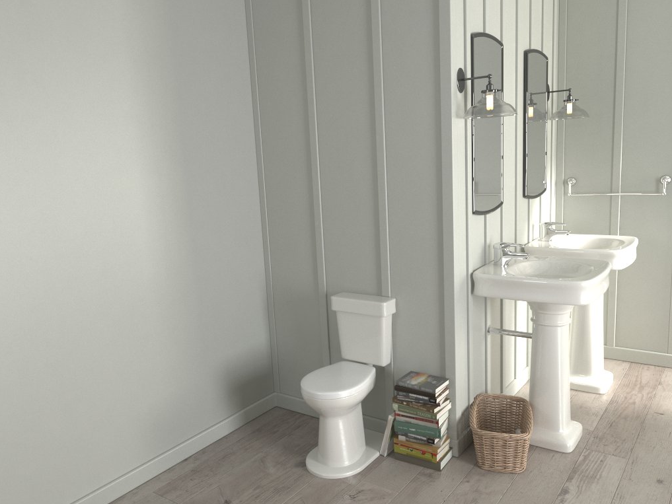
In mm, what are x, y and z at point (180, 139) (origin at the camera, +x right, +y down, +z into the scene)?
(-772, -557, 2859)

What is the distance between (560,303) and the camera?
2.69 m

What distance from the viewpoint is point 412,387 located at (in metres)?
2.79

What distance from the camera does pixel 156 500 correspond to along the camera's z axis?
262 centimetres

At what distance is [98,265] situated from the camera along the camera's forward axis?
2.51m

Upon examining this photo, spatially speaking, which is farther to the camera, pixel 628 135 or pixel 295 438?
pixel 628 135

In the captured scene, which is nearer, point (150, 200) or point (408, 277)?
point (150, 200)

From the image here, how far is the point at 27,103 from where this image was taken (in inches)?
87.3

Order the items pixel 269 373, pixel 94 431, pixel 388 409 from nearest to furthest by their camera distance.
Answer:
1. pixel 94 431
2. pixel 388 409
3. pixel 269 373

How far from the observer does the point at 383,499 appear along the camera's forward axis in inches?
102

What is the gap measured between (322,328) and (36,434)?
1.53 m

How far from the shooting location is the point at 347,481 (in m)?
2.74

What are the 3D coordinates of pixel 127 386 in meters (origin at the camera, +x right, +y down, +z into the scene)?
(-0.98, 0.63, 2.67)

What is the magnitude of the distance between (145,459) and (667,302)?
3332 mm

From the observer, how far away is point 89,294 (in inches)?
97.7

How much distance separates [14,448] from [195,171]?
150 centimetres

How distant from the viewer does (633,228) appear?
13.0ft

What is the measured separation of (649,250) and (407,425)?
216 cm

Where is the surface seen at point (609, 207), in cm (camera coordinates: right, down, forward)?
(181, -29, 401)

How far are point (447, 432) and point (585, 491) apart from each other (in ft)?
2.09

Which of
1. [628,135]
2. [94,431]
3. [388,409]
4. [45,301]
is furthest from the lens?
[628,135]

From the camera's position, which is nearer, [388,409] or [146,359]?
[146,359]

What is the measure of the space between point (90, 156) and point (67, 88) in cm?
29
